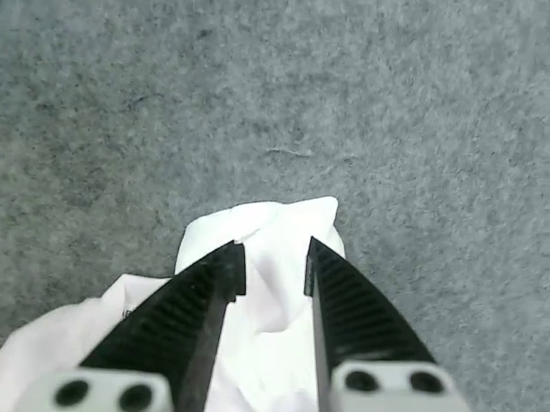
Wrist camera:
Prompt: Determine whether the surface at column 209, row 294 or the white shirt near column 259, row 227 is closer to the camera.
Response: The surface at column 209, row 294

Prompt: Does the surface at column 187, row 337 sit beyond the 16 centimetres mark from the camera? Return a boolean.
Response: False

Prompt: Give me the range from the camera to the surface at column 418, row 111. Give it in cm. Round it. Spell it out.
Response: Twenty-one centimetres

